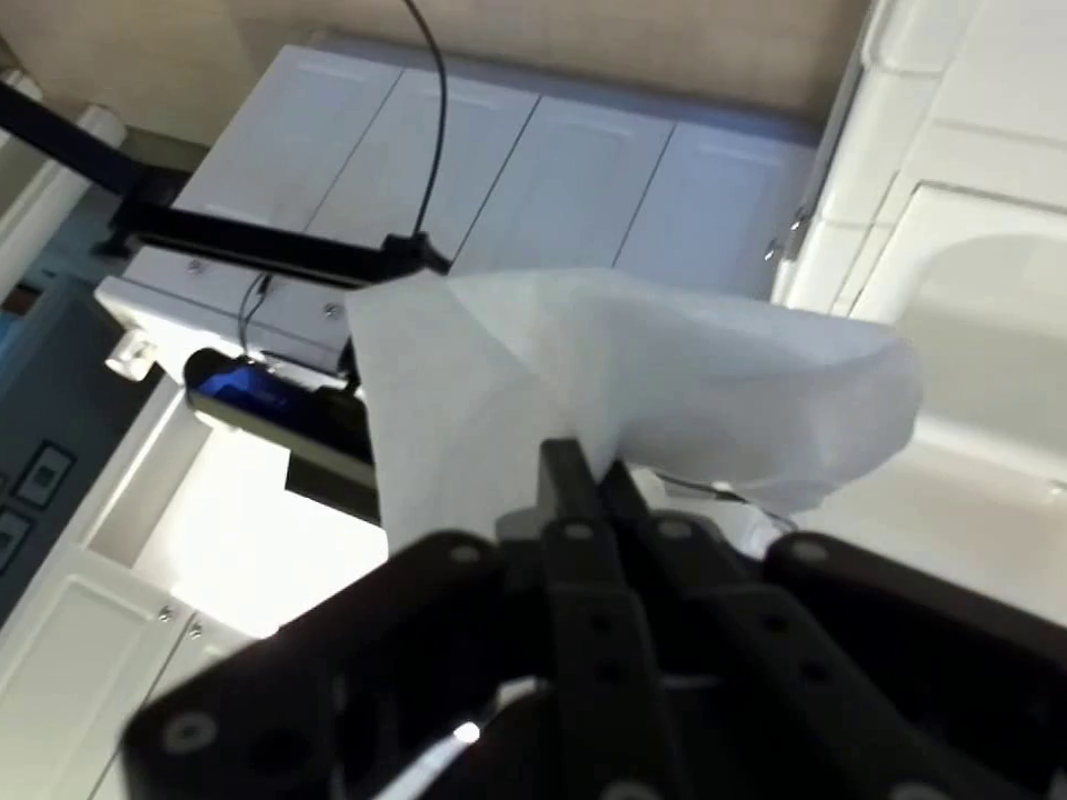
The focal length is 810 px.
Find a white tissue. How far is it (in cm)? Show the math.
Location: (668, 378)
Opposite edges: (366, 416), (919, 368)
Apparent size = sqrt((919 - 366)^2 + (416 - 368)^2) = 555 px
Actual size: about 12.1 cm
Distance = focal length * actual size / apparent size = 810 * 12.1 / 555 = 17.7 cm
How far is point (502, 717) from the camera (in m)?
0.092
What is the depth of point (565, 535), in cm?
12.6
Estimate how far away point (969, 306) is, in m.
0.932
